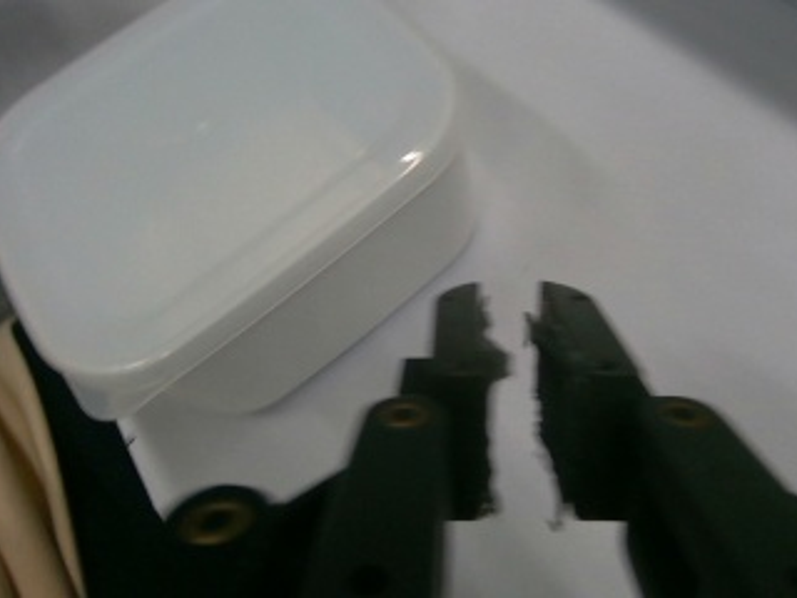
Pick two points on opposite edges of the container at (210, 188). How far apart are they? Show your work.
Actual span ≈ 12.2 cm
Opposite edges: (31, 330), (434, 55)
Apparent span = sqrt((434 - 31)^2 + (330 - 55)^2) = 488 px
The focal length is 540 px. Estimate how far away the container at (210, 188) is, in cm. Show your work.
Depth = focal length * actual span / apparent span = 540 * 12.2 / 488 = 13.5 cm
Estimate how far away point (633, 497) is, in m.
0.071
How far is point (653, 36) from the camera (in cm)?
21.9
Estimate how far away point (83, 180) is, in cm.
14.7
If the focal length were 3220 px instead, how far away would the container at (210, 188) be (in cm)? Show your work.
Depth = focal length * actual span / apparent span = 3220 * 12.2 / 488 = 80.5 cm
